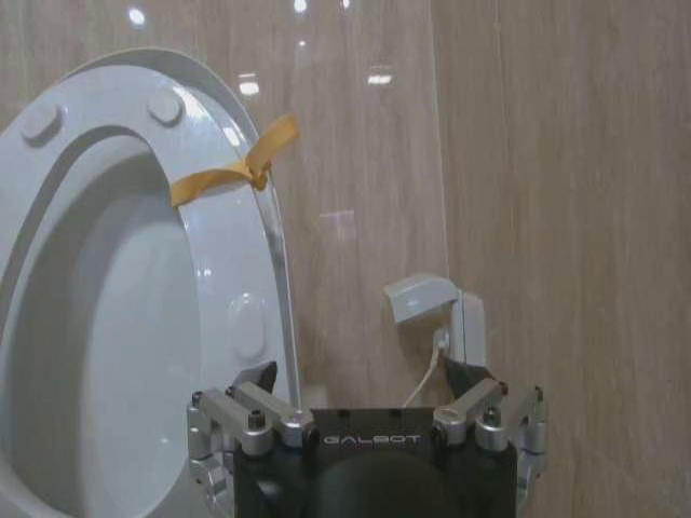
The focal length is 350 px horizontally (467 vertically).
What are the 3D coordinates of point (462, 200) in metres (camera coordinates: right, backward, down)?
(0.207, -0.645, -0.086)

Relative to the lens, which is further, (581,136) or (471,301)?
(471,301)

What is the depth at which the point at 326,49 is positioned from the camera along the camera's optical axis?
28.02 inches

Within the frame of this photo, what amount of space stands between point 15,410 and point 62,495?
0.09 metres

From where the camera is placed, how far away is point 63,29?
2.185ft

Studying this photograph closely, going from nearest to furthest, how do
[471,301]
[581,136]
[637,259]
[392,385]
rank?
[637,259] < [581,136] < [471,301] < [392,385]

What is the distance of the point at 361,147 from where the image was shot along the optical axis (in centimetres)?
70.5

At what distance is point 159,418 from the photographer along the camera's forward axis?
0.40 m

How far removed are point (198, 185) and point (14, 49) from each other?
0.62 meters

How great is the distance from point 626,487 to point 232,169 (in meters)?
0.44

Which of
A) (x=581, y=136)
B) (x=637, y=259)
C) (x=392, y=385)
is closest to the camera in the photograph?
(x=637, y=259)

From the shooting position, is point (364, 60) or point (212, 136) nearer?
point (212, 136)

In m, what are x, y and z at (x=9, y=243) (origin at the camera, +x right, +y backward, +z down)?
(-0.345, -0.348, -0.014)

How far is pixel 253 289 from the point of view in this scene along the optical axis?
0.33m

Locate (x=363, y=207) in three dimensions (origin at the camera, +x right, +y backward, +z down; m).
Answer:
(0.025, -0.699, -0.082)

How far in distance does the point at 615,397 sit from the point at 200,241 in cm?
41.4

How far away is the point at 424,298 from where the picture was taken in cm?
58.5

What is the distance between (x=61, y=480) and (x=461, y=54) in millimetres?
722

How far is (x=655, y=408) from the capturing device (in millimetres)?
284

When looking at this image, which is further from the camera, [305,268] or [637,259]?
[305,268]

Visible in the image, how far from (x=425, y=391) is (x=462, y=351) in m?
0.12

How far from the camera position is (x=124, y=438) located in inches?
15.68

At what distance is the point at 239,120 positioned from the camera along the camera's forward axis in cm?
42.3
